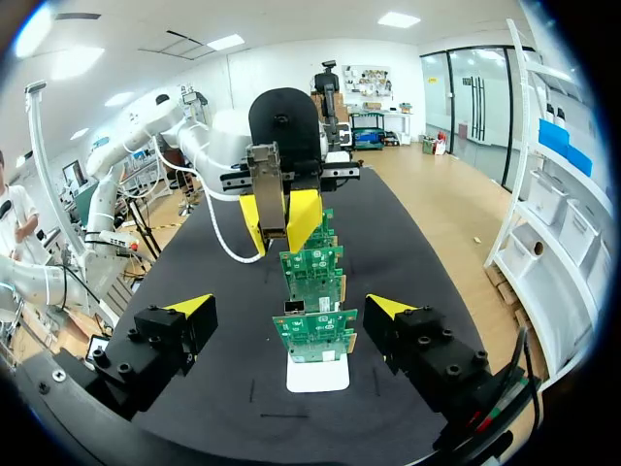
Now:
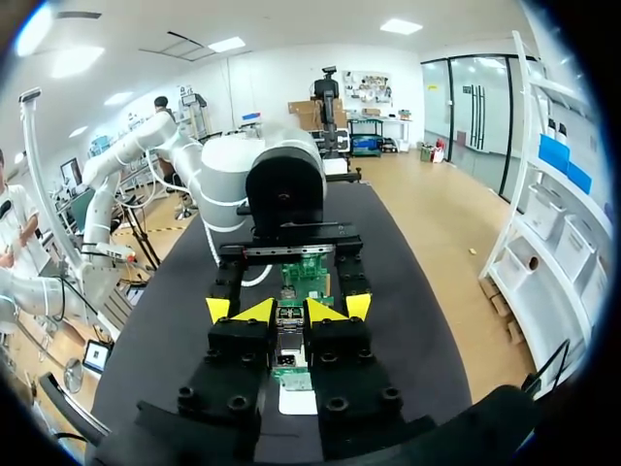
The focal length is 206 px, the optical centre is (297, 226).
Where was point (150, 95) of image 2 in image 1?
[151, 95]
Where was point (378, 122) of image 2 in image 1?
[380, 116]
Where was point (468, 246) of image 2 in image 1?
[472, 235]
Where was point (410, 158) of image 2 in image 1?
[412, 151]
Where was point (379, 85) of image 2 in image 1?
[379, 79]
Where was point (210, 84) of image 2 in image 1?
[210, 82]
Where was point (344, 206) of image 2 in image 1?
[348, 187]
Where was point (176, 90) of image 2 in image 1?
[176, 89]
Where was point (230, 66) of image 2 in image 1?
[230, 64]
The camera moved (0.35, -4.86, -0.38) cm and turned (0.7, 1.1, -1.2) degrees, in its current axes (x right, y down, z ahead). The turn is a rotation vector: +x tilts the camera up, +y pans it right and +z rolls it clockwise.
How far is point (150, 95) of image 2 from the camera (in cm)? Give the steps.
Same point in image 1: (151, 95)
Lens distortion: too large to triangulate
Depth by eye ~ 292.1 cm
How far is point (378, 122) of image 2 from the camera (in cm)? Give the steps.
Same point in image 1: (380, 116)
Lens distortion: too large to triangulate
Depth by eye ~ 341.5 cm
